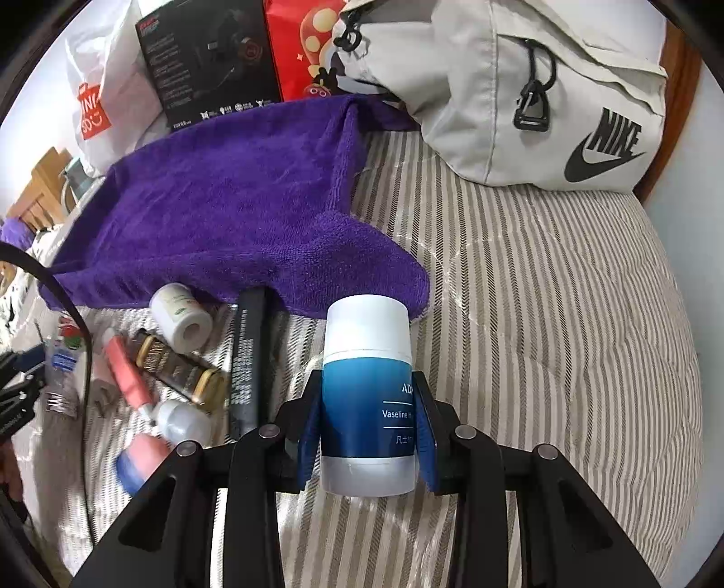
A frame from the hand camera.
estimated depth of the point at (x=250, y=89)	252 mm.
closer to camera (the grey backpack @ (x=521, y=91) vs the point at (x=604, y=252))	The grey backpack @ (x=521, y=91).
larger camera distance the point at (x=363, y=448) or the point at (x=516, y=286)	The point at (x=516, y=286).
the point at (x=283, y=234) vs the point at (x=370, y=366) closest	The point at (x=370, y=366).
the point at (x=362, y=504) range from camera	101 mm.
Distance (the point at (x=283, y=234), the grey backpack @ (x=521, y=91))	183 mm.
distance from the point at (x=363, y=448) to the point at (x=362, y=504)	46 mm.
